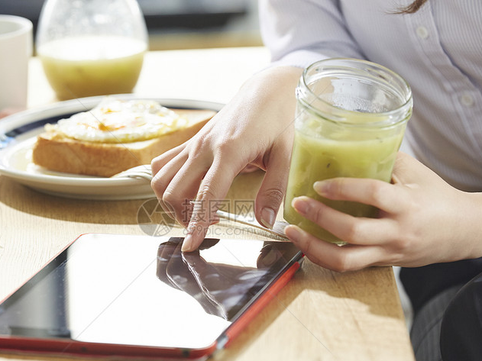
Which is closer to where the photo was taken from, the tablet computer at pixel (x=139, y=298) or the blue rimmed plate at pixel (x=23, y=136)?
The tablet computer
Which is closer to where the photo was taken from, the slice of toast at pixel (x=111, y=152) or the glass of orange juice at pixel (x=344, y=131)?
The glass of orange juice
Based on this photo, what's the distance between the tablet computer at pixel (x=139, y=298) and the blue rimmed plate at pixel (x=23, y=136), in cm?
Approximately 28.1cm
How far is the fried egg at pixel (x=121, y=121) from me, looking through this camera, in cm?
Approximately 74.2cm
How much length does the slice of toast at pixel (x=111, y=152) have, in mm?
Approximately 141mm
